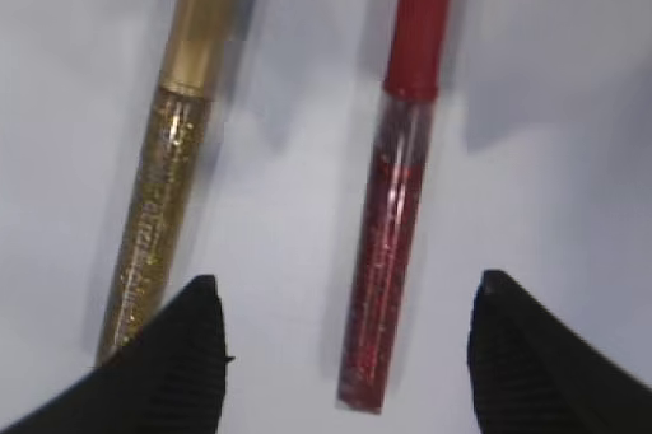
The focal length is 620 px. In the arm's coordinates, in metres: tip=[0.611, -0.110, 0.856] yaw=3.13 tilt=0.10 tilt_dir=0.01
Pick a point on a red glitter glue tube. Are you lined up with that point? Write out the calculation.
Red glitter glue tube: pixel (390, 191)
Where the gripper would land: (359, 172)
Gap right in the picture ≈ 0.009 m
Gap up in the picture ≈ 0.000 m
Picture right, in the arm's axes = (cos(yaw), sin(yaw)) = (cos(3.13), sin(3.13)) = (-1.000, 0.012)
Picture up, in the arm's axes = (-sin(yaw), cos(yaw)) = (-0.012, -1.000)
Move = gap right · picture right + gap up · picture up = 0.009 · (-1.000, 0.012) + 0.000 · (-0.012, -1.000) = (-0.009, 0.000) m
New position = tip + move = (0.611, -0.110) + (-0.009, 0.000) = (0.602, -0.110) m
Length of the move = √((-0.009)² + 0.000²) = 0.009 m
Lined up (within 0.02 m)? 0.009 < 0.02, so yes
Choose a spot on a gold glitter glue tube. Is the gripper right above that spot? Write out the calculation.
Gold glitter glue tube: pixel (168, 164)
Where the gripper would land: (359, 172)
Gap right in the picture ≈ -0.047 m
Gap up in the picture ≈ 0.005 m
Picture right, in the arm's axes = (cos(yaw), sin(yaw)) = (cos(3.13), sin(3.13)) = (-1.000, 0.012)
Picture up, in the arm's axes = (-sin(yaw), cos(yaw)) = (-0.012, -1.000)
Move = gap right · picture right + gap up · picture up = -0.047 · (-1.000, 0.012) + 0.005 · (-0.012, -1.000) = (0.047, -0.006) m
New position = tip + move = (0.611, -0.110) + (0.047, -0.006) = (0.658, -0.116) m
Length of the move = √(0.047² + (-0.006)²) = 0.047 m
Lined up (within 0.02 m)? 0.047 ≥ 0.02, so no
